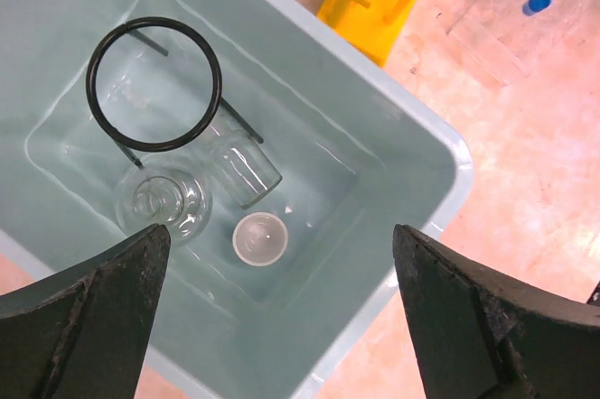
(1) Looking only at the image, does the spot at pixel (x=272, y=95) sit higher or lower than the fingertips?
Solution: Higher.
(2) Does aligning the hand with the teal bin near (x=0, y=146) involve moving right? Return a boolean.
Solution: False
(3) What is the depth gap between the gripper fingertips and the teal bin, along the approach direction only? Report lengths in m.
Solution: 0.121 m.
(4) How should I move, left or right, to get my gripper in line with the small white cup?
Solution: Left.
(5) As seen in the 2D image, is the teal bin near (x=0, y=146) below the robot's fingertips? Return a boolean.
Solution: False.
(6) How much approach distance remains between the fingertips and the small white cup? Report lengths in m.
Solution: 0.116 m.
